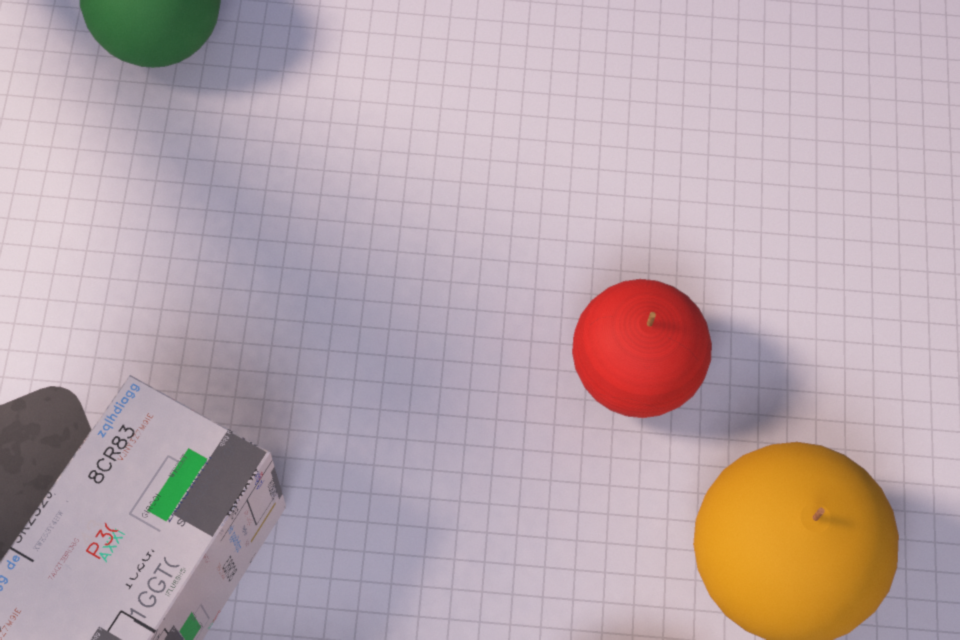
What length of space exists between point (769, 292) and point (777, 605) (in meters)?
0.176

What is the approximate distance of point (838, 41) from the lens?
0.819 metres

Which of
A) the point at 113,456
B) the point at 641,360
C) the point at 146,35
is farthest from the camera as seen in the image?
the point at 146,35

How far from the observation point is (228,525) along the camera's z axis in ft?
2.098

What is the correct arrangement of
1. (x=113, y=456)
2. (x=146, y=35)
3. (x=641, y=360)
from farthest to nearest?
(x=146, y=35) > (x=641, y=360) > (x=113, y=456)

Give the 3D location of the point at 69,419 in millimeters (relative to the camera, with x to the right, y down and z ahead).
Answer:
(-185, 45, 730)

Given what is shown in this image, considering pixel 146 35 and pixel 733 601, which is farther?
pixel 146 35

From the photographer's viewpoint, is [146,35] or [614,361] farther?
[146,35]

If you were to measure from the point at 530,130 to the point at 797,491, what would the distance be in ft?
0.791

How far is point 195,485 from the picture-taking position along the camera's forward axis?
637 millimetres

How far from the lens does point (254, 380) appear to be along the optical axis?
740mm

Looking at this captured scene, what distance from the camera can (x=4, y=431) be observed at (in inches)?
28.61

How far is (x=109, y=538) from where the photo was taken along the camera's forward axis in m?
0.628

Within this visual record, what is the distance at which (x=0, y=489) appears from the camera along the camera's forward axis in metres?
0.716

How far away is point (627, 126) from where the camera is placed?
796 mm

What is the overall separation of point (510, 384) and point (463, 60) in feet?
0.570

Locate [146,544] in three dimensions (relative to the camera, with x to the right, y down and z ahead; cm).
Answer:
(-12.9, 8.7, 62.8)

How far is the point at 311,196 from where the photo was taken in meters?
0.777

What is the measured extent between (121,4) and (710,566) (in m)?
0.368

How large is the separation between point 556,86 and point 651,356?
6.97 inches

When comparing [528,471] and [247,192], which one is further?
[247,192]

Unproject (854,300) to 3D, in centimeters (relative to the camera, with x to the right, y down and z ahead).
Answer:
(17.7, -0.9, 76.3)

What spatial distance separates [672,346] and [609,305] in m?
0.033
